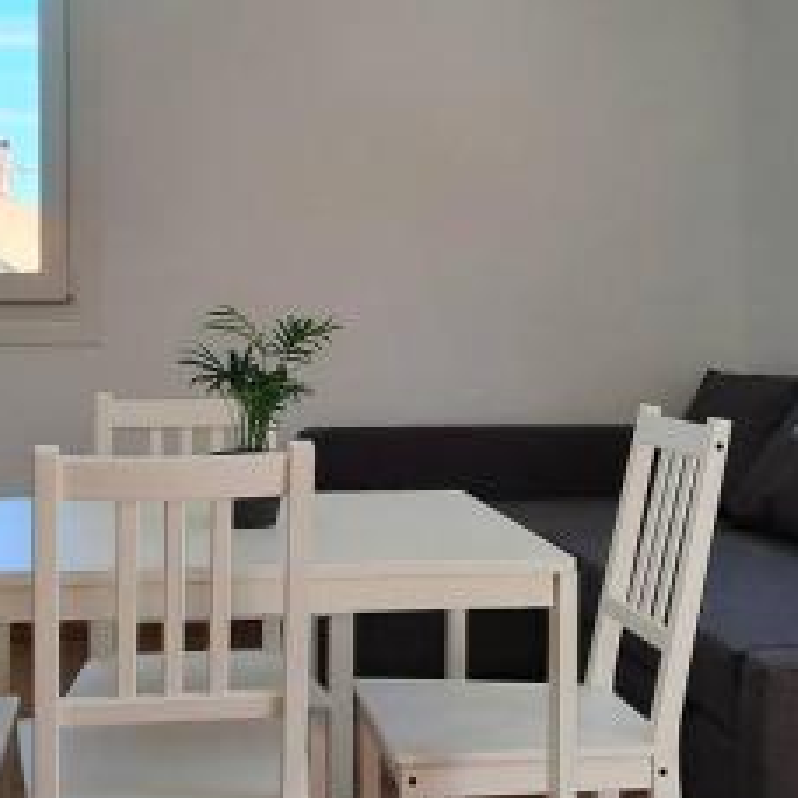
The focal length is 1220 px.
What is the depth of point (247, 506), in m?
2.102
